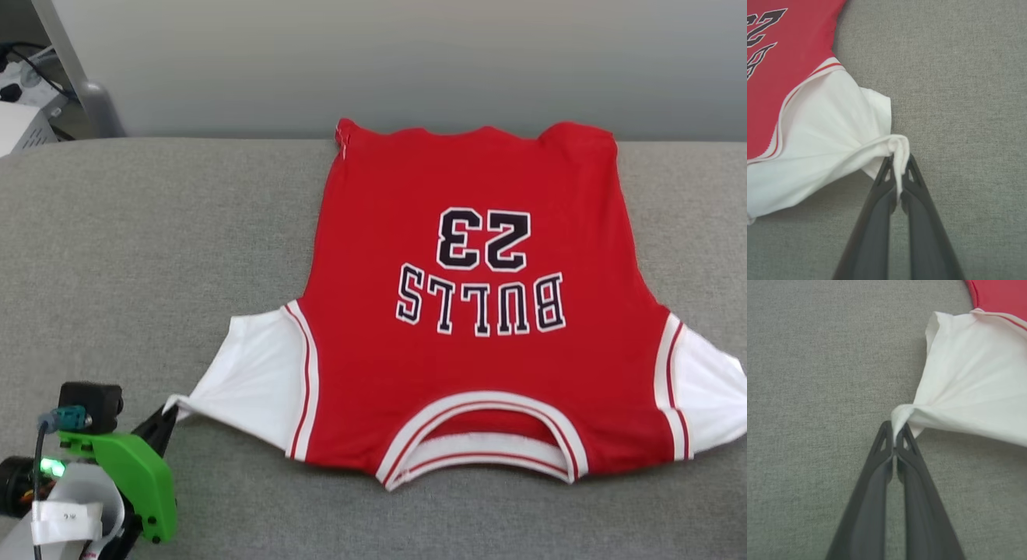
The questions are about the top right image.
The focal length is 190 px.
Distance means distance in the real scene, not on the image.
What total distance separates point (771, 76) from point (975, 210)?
8.65 inches

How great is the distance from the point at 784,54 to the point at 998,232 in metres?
0.247

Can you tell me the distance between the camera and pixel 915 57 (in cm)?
17.9

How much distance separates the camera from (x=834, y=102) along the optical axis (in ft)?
0.476

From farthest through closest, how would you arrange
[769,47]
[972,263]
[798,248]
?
[769,47] > [798,248] > [972,263]

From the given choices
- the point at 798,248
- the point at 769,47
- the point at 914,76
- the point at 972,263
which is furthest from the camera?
the point at 769,47

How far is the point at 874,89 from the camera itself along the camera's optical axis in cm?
17.5

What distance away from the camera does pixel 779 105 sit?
0.566 ft

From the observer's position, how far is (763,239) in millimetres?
152

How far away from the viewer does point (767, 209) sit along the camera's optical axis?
0.133m

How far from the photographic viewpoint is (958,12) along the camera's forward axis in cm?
19.1

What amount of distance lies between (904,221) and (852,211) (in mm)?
41

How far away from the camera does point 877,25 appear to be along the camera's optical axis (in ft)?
0.675

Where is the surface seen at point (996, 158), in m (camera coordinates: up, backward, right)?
(-0.013, -0.137, 0.080)

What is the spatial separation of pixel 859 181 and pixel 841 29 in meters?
0.174

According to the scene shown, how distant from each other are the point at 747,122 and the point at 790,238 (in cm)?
11.0

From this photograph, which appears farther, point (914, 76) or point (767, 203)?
point (914, 76)

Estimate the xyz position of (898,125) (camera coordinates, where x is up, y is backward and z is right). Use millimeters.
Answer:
(12, -159, 10)

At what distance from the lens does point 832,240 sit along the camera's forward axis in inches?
5.54

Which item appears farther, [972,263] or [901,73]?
[901,73]

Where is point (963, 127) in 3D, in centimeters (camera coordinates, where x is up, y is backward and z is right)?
(1.0, -14.9, 6.1)

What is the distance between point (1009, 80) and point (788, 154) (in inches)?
7.26

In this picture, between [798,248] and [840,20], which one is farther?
[840,20]
